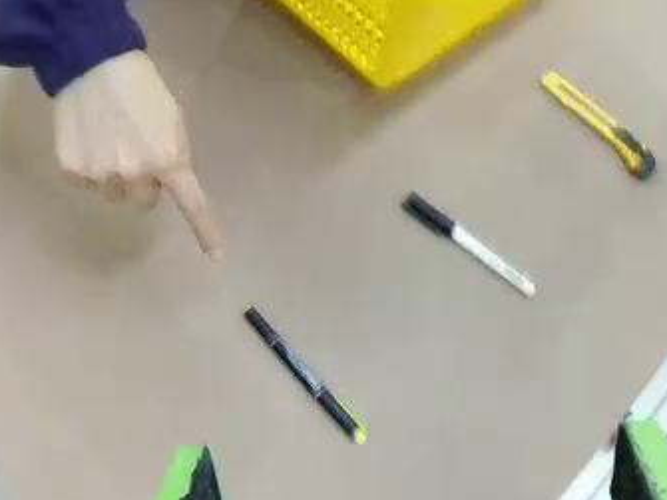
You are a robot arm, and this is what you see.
farthest of the table seen at x=32, y=323 and the utility knife seen at x=600, y=122: The utility knife.
the surface at x=580, y=166 vs the slim black pen seen at x=305, y=377 nearer: The slim black pen seen at x=305, y=377.
the white-barrelled marker seen at x=468, y=246 distance from viewpoint: 60 cm.
Distance (the surface at x=642, y=94, the slim black pen seen at x=305, y=377): 47 cm.
Euclidean distance the table seen at x=32, y=323 to the utility knife seen at x=600, y=122: 55 cm.
the surface at x=40, y=313-to-surface at x=245, y=140 depth gap: 9 cm.
the surface at x=642, y=94 vs the surface at x=34, y=102 farther: The surface at x=642, y=94.
range to the surface at x=403, y=409: 54 cm.
